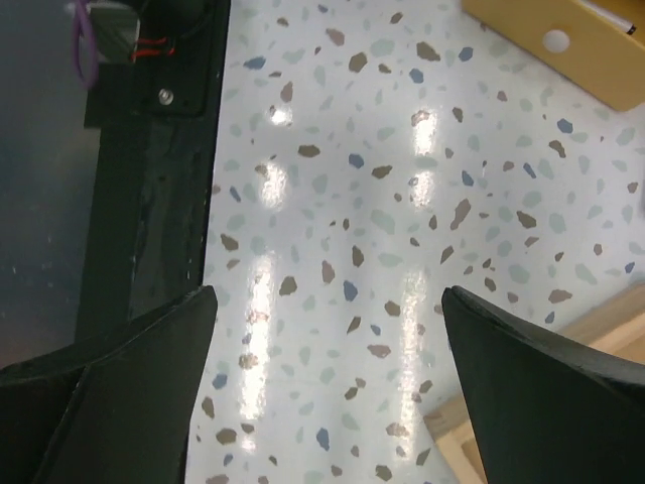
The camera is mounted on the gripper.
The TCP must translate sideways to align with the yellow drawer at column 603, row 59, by 22.6cm right.
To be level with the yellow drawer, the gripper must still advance 24.5cm.
